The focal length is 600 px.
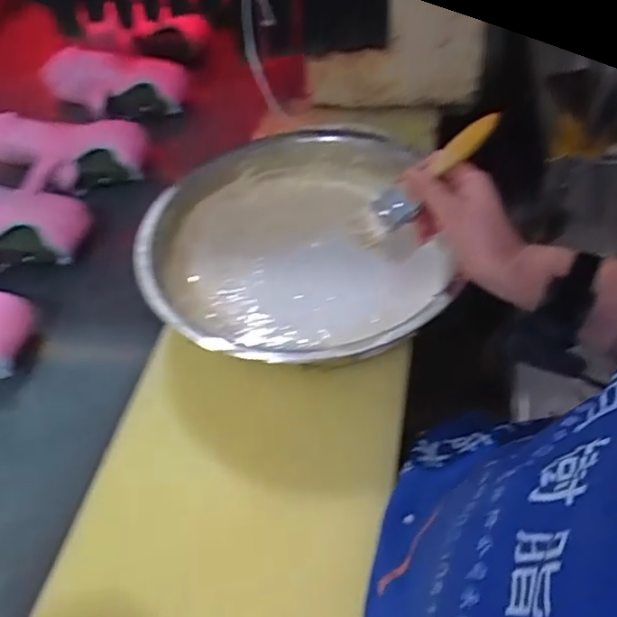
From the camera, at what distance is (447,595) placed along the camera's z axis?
0.34m

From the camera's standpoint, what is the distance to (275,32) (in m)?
0.82

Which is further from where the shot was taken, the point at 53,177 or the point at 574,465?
the point at 53,177

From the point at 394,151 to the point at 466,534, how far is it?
0.46 m

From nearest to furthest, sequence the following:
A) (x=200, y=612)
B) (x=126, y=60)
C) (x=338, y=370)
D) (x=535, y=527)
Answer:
(x=535, y=527)
(x=200, y=612)
(x=338, y=370)
(x=126, y=60)

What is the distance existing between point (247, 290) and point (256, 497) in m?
0.21

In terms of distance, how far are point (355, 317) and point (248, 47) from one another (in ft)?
1.38

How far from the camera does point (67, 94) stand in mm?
1282

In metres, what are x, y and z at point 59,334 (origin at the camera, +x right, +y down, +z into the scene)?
(-0.305, 0.031, 0.735)

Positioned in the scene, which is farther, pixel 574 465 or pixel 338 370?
pixel 338 370

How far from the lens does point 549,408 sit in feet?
3.29

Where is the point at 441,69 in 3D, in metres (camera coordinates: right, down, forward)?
(0.188, -0.337, 0.849)

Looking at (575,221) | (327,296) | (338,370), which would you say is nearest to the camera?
(338,370)

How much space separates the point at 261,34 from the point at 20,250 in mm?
440

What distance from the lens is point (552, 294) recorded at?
1.627 feet

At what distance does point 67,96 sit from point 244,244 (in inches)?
32.92

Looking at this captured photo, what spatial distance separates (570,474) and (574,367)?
0.806 feet

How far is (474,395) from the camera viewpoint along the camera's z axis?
1028mm

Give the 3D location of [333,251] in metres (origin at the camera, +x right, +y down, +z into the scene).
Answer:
(0.028, -0.065, 0.682)

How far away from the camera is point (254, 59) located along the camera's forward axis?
2.730ft

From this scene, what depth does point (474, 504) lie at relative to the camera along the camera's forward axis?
1.231 ft

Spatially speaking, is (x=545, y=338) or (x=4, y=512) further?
(x=4, y=512)

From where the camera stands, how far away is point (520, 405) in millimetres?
1024
